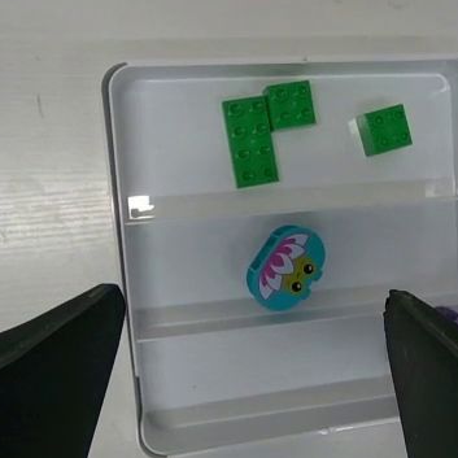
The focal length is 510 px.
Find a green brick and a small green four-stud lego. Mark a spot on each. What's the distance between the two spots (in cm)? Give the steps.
Green brick: at (251, 149), depth ≈ 37.0 cm
Small green four-stud lego: at (383, 127), depth ≈ 37.9 cm
Difference across the image ≈ 10.0 cm
Depth difference = 37.9 - 37.0 = 0.9 cm
Distance = √(difference across the image² + depth difference²) = √(10.0² + 0.9²) = 10.0 cm
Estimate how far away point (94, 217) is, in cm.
36.6
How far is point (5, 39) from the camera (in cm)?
34.6
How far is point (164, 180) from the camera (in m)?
0.370
